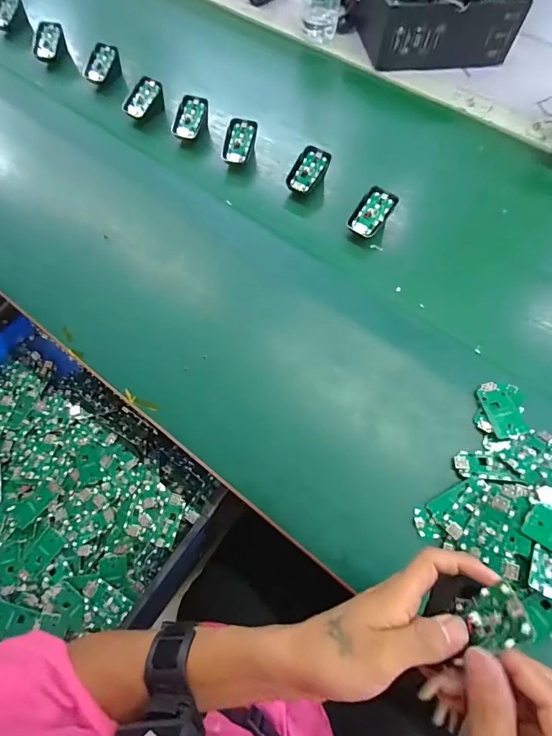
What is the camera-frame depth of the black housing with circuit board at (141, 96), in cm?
62.1
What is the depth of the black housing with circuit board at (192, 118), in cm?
60.1
